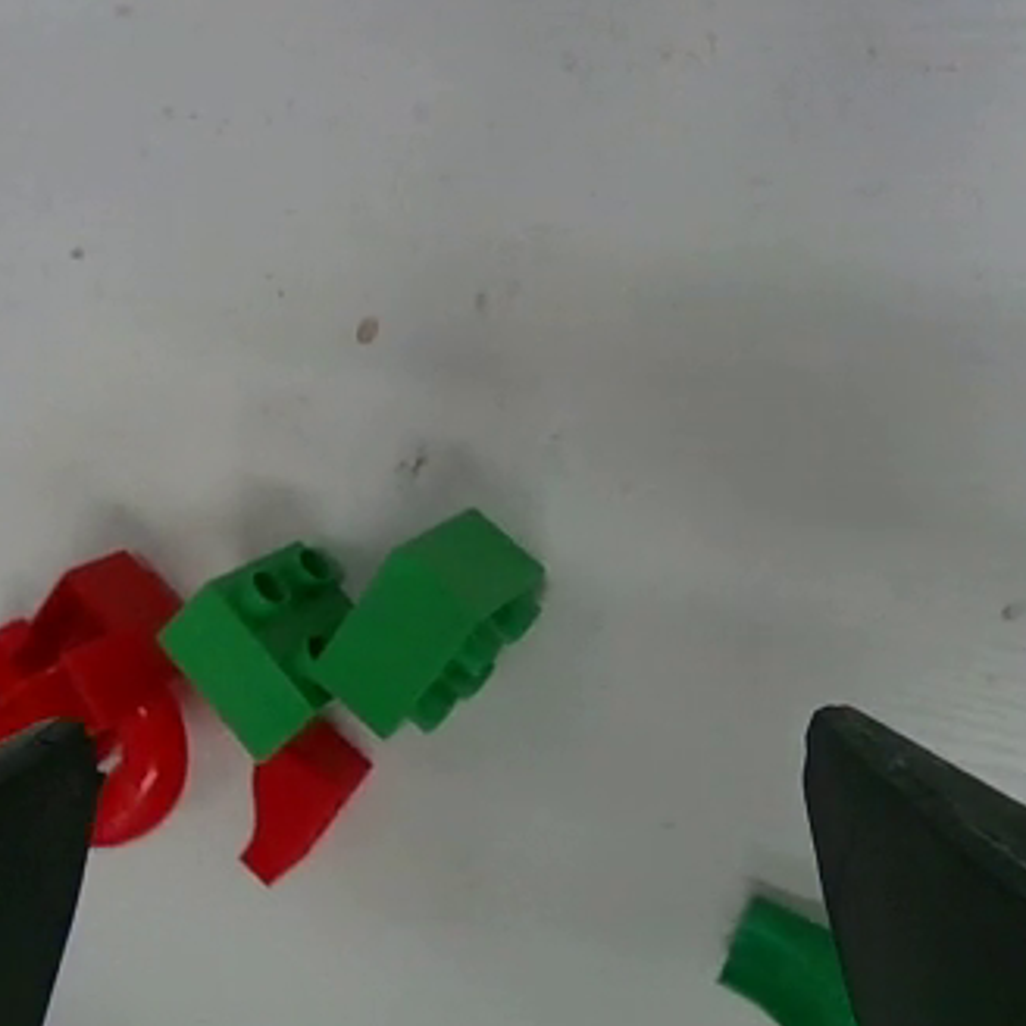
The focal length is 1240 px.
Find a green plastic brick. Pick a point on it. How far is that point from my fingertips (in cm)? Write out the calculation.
Where the fingertips would meet: at (447, 741), depth ≈ 14.9 cm
Green plastic brick: at (455, 595), depth ≈ 20.9 cm
Ahead = object depth − fingertip depth = 20.9 − 14.9 = 6.0 cm
Right of the fingertips ≈ -0.1 cm
Down from the fingertips ≈ -1.7 cm
Total distance = √(ahead² + right² + down²) = √(6.0² + (-0.1)² + (-1.7)²) = 6.2 cm
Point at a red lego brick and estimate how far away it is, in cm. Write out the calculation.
Location: (308, 783)
Edges: (248, 845), (349, 743)
Size in the image = √((349 − 248)² + (845 − 743)²) = 144 px
Actual size ≈ 3.1 cm
Depth = focal length × actual size ÷ size in the image = 1240 × 3.1 ÷ 144 = 26.7 cm
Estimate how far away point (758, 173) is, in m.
0.197
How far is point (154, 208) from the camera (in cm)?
24.6
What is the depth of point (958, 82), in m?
0.181
